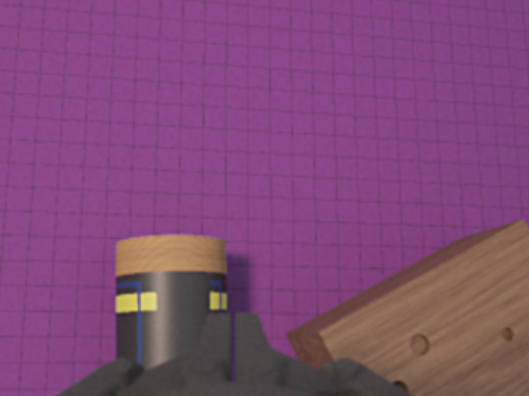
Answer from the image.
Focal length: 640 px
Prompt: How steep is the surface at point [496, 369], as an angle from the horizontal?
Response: 0°

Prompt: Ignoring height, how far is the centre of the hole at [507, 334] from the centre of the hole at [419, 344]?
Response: 41 mm

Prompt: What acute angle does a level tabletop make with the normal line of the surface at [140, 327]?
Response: 53°

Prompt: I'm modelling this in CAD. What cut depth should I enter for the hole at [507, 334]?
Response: 4 mm

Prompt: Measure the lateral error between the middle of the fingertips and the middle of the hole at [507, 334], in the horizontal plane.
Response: 141 mm

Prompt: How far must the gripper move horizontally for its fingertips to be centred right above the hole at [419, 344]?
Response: 100 mm

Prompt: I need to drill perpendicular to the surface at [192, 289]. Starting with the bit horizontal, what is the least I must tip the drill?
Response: 74°

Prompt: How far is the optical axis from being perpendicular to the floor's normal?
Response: 72°

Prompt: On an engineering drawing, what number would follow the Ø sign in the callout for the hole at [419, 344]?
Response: 9 mm

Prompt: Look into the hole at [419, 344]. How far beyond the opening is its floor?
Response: 4 mm

